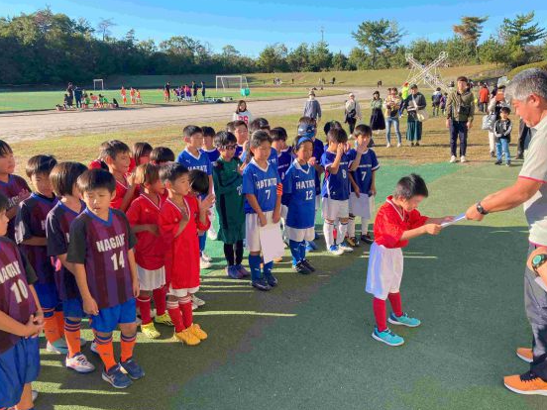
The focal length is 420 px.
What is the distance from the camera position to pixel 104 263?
10.4 ft

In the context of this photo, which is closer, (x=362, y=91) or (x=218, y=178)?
(x=218, y=178)

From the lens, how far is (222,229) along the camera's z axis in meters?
5.18

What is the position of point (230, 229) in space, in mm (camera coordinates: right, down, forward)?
(-532, 300, 5153)

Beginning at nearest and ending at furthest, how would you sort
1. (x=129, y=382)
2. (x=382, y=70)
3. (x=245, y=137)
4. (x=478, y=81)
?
(x=129, y=382) < (x=245, y=137) < (x=478, y=81) < (x=382, y=70)

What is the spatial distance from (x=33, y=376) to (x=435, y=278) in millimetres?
4196

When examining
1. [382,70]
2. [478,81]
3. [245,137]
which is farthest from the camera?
[382,70]

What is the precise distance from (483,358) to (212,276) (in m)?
3.15

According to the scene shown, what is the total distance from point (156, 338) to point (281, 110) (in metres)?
26.1

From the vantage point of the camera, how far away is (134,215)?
3.81 m

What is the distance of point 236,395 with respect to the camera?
3.15 metres

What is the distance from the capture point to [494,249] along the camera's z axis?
19.1 feet

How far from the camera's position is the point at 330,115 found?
81.9 ft

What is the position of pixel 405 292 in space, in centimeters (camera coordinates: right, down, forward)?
(149, 99, 469)

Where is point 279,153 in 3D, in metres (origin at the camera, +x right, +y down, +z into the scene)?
(0.10, -0.76, 6.20)

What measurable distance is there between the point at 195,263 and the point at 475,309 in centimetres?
289

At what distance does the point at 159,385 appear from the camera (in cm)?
329

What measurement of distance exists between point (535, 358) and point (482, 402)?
0.52m

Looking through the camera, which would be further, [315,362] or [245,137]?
[245,137]

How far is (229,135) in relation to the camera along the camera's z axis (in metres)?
5.07

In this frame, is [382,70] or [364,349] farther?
[382,70]

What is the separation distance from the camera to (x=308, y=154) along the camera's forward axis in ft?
17.0

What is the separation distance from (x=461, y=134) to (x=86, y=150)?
1187cm
